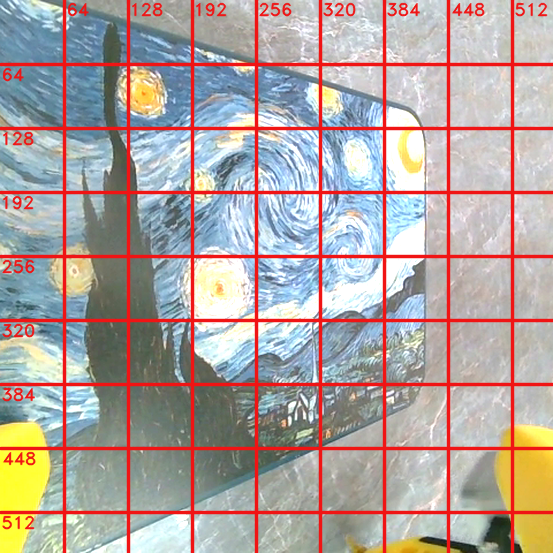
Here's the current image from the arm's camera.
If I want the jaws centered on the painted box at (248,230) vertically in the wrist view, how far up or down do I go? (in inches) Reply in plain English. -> It's 1.0 inches up.
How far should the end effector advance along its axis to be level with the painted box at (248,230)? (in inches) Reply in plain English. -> Still 2.3 inches.
